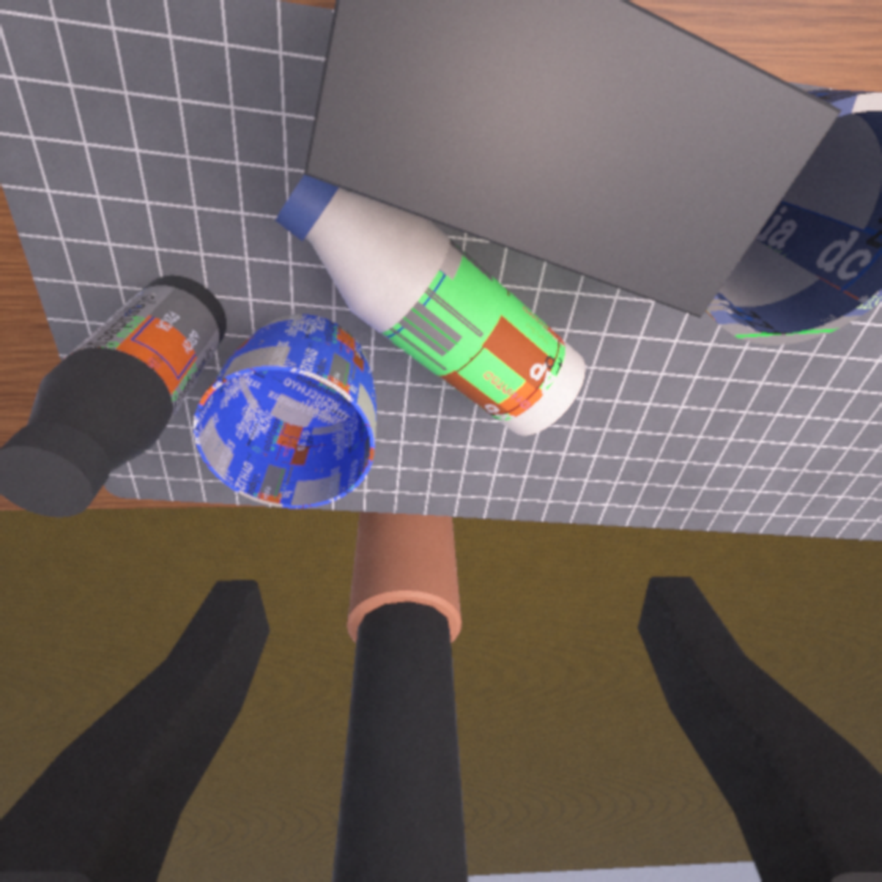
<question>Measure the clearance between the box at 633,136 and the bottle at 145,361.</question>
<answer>11 cm</answer>
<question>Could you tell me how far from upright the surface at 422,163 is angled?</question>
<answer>90°</answer>
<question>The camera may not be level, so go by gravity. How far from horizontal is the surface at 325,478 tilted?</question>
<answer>88°</answer>
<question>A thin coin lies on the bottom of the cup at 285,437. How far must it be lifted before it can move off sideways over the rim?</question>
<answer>6 cm</answer>
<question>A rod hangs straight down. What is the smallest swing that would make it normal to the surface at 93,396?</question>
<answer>72°</answer>
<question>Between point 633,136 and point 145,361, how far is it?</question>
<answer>18 cm</answer>
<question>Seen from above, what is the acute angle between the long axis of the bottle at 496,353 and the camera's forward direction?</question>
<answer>45°</answer>
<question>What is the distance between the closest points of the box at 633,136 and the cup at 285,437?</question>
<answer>9 cm</answer>
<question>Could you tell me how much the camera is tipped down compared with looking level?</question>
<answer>53°</answer>
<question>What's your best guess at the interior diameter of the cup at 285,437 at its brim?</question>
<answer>8 cm</answer>
